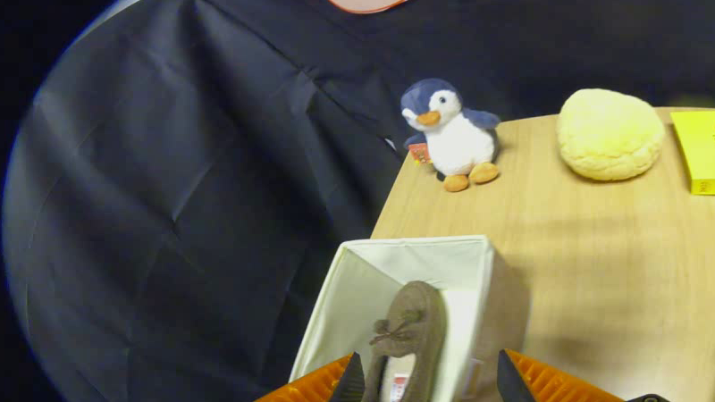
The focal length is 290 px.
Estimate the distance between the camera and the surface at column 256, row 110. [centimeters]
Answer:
The depth of the surface at column 256, row 110 is 82.0 cm.
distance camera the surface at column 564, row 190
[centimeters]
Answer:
In camera coordinates, the surface at column 564, row 190 has a depth of 36.6 cm.
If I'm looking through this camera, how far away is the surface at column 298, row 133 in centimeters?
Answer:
The distance from the camera to the surface at column 298, row 133 is 87.8 cm.
